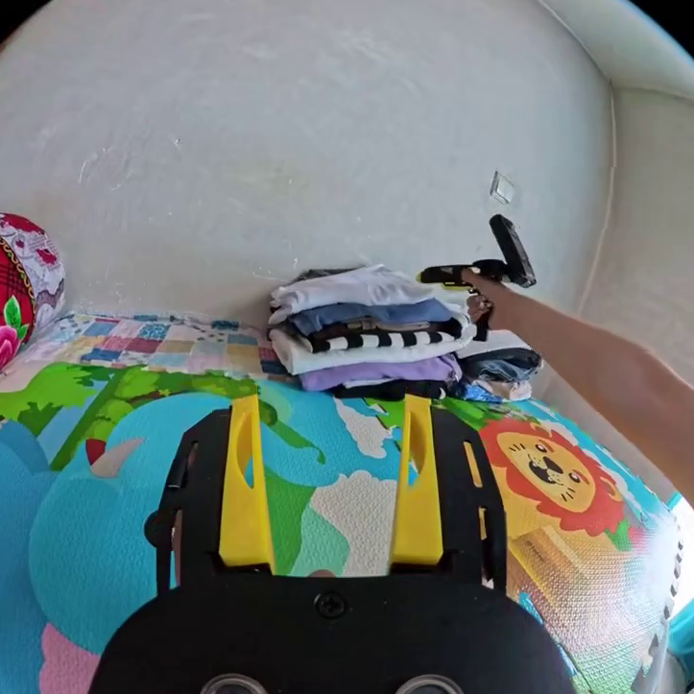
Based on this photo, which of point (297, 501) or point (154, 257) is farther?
point (154, 257)

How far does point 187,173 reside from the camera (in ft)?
1.638

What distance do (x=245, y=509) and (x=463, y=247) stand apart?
943 mm

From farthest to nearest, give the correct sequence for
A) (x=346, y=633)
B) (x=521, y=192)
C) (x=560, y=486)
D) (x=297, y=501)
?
(x=521, y=192)
(x=560, y=486)
(x=297, y=501)
(x=346, y=633)

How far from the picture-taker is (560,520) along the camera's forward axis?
25.6 centimetres

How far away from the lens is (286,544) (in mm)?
182

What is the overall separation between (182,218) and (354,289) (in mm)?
440

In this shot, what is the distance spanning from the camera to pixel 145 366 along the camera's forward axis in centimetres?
38.9

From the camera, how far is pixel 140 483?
7.38 inches

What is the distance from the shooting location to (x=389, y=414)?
1.492 ft

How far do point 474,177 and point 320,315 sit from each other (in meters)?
0.730

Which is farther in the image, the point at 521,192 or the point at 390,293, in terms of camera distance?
the point at 521,192

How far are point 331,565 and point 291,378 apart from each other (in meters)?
0.351

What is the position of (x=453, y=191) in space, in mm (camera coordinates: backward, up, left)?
(-738, 487, -323)

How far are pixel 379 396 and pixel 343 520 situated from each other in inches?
11.53

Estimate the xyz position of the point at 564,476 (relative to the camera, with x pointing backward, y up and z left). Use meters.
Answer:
(-0.368, -0.221, -0.412)

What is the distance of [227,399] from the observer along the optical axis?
0.365 metres

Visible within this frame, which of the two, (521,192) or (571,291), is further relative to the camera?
(571,291)

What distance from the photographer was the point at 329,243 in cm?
68.8

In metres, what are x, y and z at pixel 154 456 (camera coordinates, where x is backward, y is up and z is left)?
(-0.225, -0.107, 0.204)

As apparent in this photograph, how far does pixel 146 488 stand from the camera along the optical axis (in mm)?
185

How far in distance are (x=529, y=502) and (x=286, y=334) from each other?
49.1cm

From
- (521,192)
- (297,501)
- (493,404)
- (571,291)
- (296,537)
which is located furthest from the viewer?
(571,291)
